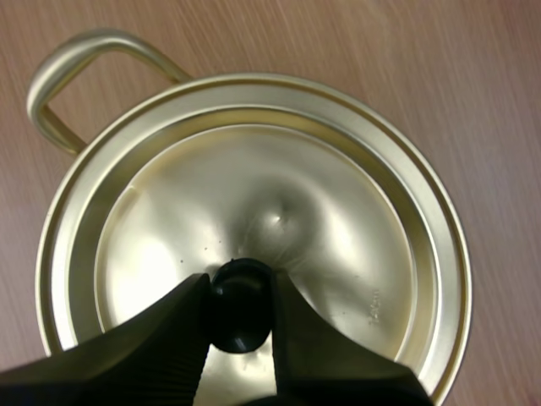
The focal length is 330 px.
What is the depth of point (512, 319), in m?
0.19
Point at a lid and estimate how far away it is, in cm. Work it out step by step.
Pixel: (273, 169)
Opposite edges: (55, 199), (466, 254)
Apparent size = √((466 − 55)² + (254 − 199)²) = 415 px
Physical size ≈ 16.1 cm
Distance = focal length × physical size / apparent size = 330 × 16.1 / 415 = 12.8 cm
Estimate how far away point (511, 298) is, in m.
0.19
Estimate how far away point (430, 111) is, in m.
0.19
